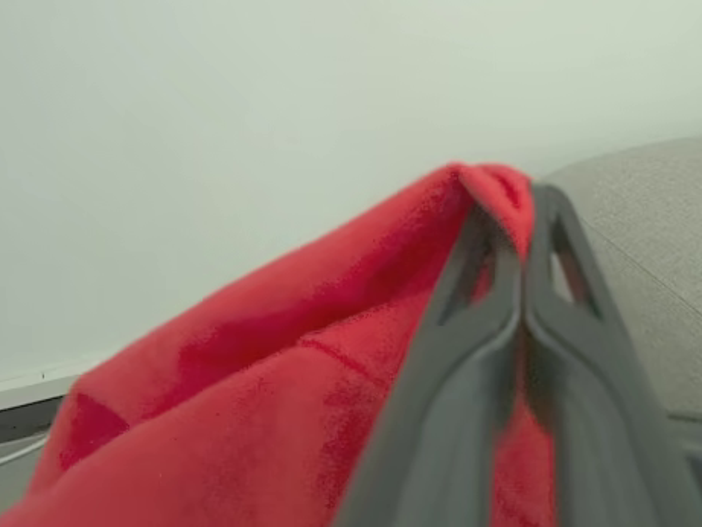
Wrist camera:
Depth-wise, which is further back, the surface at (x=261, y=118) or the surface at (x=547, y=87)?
the surface at (x=547, y=87)
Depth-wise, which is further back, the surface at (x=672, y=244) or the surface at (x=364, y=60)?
the surface at (x=364, y=60)
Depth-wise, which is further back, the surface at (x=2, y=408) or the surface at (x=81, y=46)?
the surface at (x=2, y=408)
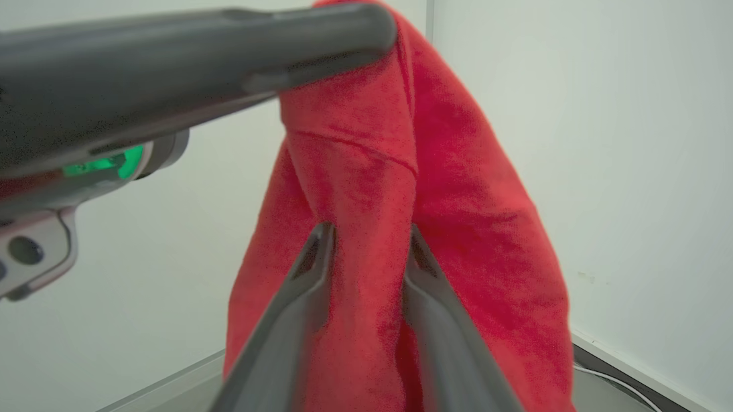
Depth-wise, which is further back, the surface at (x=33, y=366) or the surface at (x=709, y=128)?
the surface at (x=33, y=366)
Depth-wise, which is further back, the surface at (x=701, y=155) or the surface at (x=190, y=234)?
the surface at (x=190, y=234)
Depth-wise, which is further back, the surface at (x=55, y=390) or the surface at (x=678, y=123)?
the surface at (x=55, y=390)
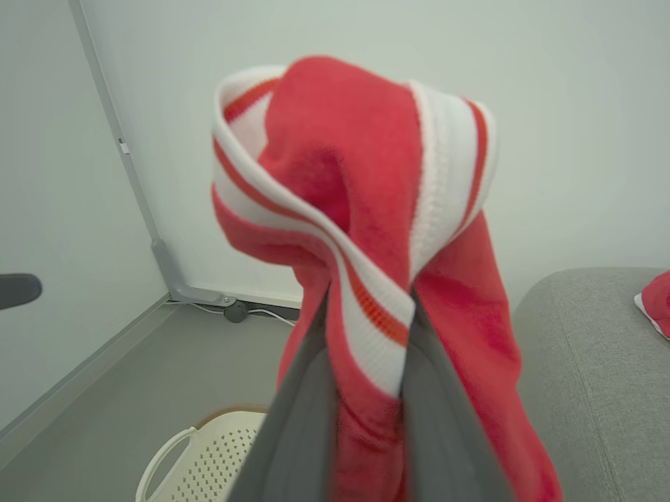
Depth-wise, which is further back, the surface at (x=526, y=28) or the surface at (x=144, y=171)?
the surface at (x=144, y=171)
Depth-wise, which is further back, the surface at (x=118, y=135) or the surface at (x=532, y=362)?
the surface at (x=118, y=135)
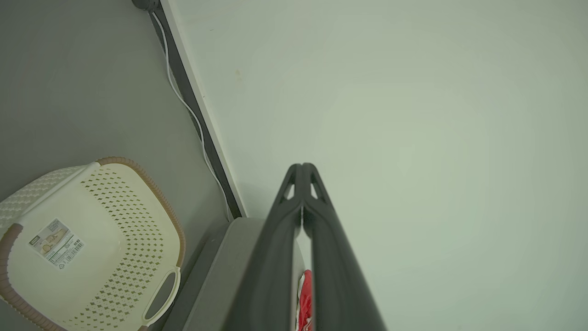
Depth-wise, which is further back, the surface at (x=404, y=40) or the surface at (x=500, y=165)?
the surface at (x=500, y=165)
